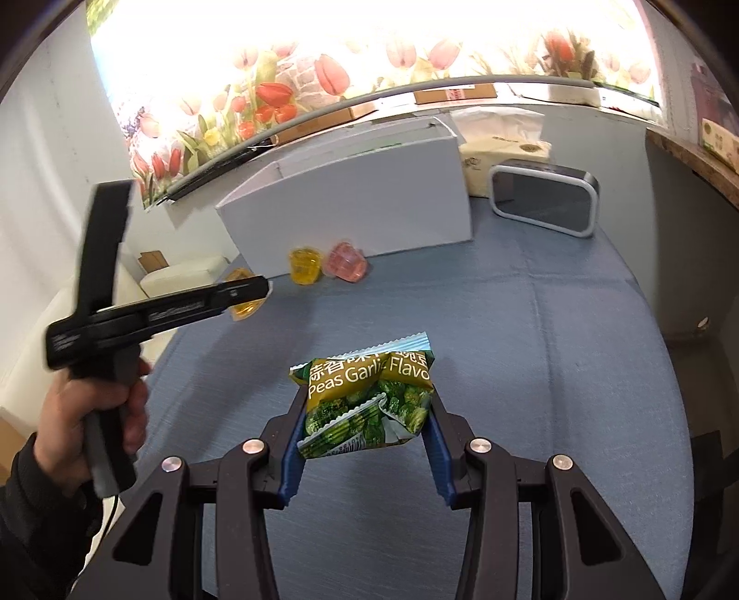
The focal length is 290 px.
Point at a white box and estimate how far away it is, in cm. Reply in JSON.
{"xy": [393, 196], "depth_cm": 27.0}
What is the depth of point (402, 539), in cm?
12.1
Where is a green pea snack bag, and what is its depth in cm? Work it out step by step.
Location: (370, 396)
Edge pixels: (306, 413), (431, 383)
Apparent size = √((431 − 306)² + (413 − 383)²) = 129 px
Real size ≈ 4.7 cm
Distance = focal length × real size ÷ apparent size = 290 × 4.7 ÷ 129 = 10.6 cm
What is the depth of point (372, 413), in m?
0.10
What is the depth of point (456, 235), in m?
0.29
